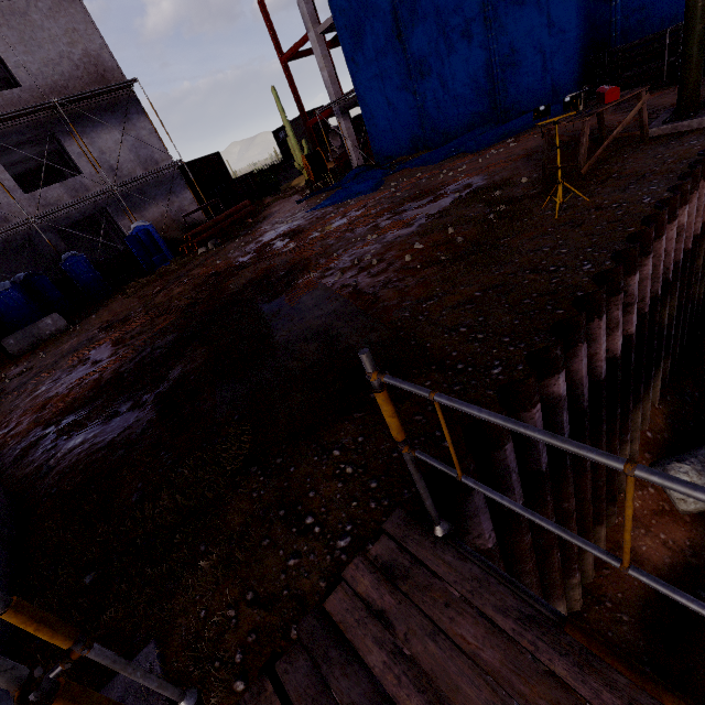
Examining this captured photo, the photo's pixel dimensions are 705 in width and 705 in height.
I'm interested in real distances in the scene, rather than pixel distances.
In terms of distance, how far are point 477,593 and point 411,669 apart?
1.59 feet

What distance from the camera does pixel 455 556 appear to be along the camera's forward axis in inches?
81.0

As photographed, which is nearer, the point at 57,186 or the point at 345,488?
the point at 345,488

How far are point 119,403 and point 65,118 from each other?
20.4 metres

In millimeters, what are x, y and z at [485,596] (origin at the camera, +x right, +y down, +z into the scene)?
(696, 1279, 1848)

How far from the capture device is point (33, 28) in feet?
54.9

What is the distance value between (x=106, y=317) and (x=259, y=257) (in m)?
6.23

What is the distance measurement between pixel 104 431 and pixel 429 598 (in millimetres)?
5344

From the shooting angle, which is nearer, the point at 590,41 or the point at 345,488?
the point at 345,488

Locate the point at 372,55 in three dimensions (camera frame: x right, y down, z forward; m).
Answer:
(1.00, -14.62, 17.36)

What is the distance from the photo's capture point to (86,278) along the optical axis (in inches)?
691

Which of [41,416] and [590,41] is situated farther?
[590,41]

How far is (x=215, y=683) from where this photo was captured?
2.00 metres

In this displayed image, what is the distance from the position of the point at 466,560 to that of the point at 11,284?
65.5 ft

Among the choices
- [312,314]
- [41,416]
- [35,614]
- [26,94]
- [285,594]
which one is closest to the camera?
[35,614]

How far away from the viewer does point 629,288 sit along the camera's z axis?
4316mm

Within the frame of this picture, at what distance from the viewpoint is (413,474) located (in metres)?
1.96

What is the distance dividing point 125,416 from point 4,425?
3844 mm

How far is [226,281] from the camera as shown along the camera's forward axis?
10961mm

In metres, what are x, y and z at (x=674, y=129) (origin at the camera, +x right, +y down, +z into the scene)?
(6.20, -4.29, 6.78)

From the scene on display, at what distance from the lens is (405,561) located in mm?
2143

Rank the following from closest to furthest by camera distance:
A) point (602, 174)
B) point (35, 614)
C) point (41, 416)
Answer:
1. point (35, 614)
2. point (602, 174)
3. point (41, 416)

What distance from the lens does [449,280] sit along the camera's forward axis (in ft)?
16.7
